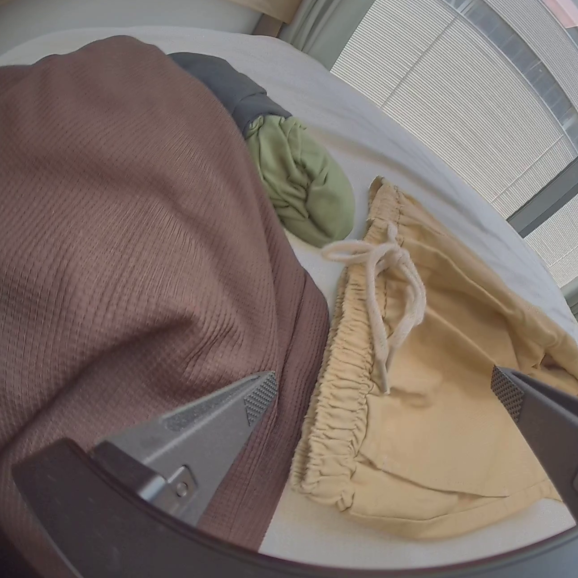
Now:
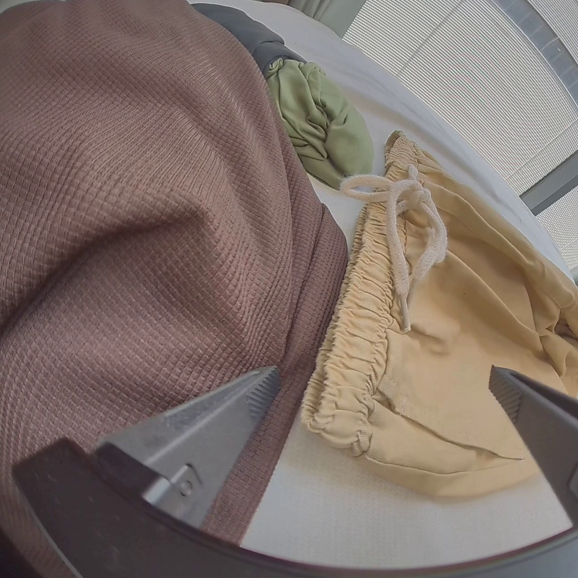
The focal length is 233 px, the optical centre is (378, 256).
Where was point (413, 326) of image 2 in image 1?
[393, 388]
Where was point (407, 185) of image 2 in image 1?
[385, 250]
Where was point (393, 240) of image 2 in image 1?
[372, 307]
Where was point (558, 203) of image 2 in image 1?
[545, 223]
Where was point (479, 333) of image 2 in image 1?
[462, 380]
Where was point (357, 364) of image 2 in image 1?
[338, 433]
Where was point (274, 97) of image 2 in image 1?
[254, 160]
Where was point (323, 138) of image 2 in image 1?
[304, 198]
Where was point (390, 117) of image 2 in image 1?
[374, 158]
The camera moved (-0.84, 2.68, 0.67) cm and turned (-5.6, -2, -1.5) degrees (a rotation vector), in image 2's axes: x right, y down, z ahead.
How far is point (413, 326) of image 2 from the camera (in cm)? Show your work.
Same point in image 1: (393, 388)
Lens distortion: too large to triangulate
Depth by eye ~ 13.3 cm
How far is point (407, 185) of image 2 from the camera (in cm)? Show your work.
Same point in image 1: (385, 250)
Lens distortion: small
Corrected for the turn = (385, 250) rotated by (5.6, 2, 1.5) degrees = (394, 227)
Parallax in y = 227 - 185 = 42 px
Pixels from centre = 227 - 256 = -29 px
Depth = (focal length * move down - pixels from centre * move ahead) / parallax = (233 * 2.68 - (-29) * 0.67) / 42 = (624.44 - (-19.43)) / 42 = 643.87 / 42 = 15.3 cm
